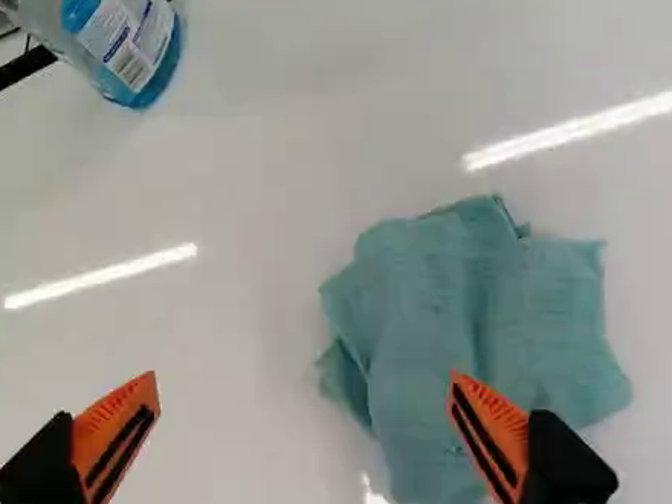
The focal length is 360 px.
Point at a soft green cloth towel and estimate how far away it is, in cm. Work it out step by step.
Location: (442, 292)
Edges: (355, 416), (598, 253)
Size in the image = √((598 − 355)² + (416 − 253)²) = 293 px
True size ≈ 20.7 cm
Distance from the camera = focal length × true size / size in the image = 360 × 20.7 / 293 = 25.4 cm
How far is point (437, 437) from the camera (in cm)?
21.1
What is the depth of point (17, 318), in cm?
37.3
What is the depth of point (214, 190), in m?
0.337
